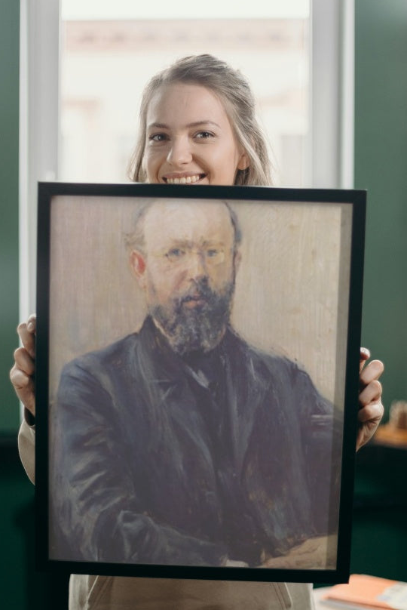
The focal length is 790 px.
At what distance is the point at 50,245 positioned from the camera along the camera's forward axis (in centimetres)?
98

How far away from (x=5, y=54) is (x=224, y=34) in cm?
73

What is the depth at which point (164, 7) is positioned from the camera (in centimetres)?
269

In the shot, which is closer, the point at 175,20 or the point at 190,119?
the point at 190,119

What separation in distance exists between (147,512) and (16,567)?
69.8 inches

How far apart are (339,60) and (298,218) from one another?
1892 mm

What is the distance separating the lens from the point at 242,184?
1234mm

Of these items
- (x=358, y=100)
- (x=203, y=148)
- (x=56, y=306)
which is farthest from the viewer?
(x=358, y=100)

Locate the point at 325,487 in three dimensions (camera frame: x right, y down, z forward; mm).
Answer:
(153, 229, 983)

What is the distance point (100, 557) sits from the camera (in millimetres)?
989

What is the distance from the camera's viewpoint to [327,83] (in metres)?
2.69

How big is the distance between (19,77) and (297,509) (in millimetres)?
2010

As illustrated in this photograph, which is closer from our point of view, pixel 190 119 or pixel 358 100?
pixel 190 119

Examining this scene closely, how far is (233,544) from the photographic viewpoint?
975mm

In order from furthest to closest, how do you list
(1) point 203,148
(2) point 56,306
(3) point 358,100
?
(3) point 358,100, (1) point 203,148, (2) point 56,306

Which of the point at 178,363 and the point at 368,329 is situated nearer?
the point at 178,363

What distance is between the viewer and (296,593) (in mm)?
1113

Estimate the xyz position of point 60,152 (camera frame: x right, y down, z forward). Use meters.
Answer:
(-0.49, -0.52, 2.70)

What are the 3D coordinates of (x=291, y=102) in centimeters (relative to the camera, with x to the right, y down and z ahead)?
(30, -70, 274)

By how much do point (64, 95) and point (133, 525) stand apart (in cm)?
204

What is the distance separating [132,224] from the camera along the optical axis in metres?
0.98

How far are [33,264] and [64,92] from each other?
60 centimetres

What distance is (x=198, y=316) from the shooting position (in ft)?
3.23
